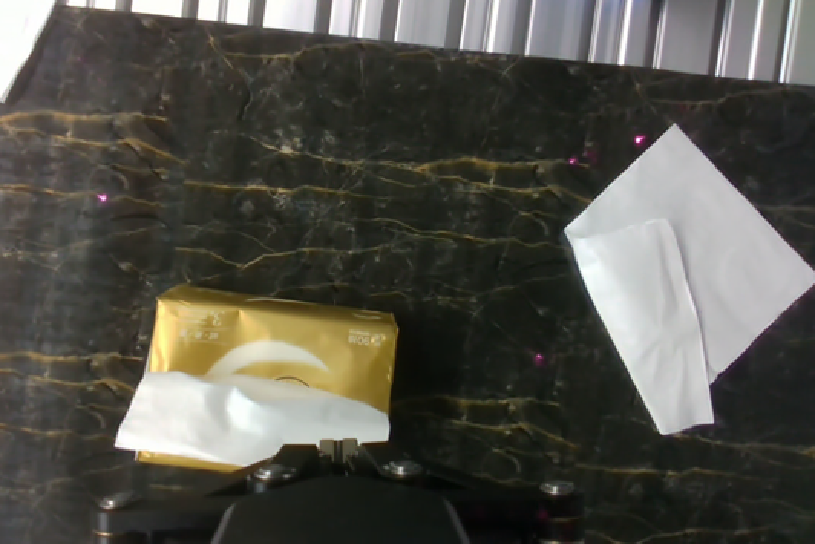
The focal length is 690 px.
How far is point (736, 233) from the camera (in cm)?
42.4
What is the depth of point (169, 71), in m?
0.420
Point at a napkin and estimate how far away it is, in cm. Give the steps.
Location: (671, 193)
Edge pixels: (594, 200), (739, 353)
Apparent size = √((739 − 594)² + (353 − 200)²) = 211 px
Physical size ≈ 13.0 cm
Depth = focal length × physical size / apparent size = 690 × 13.0 / 211 = 42.5 cm
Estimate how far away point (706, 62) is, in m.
0.421
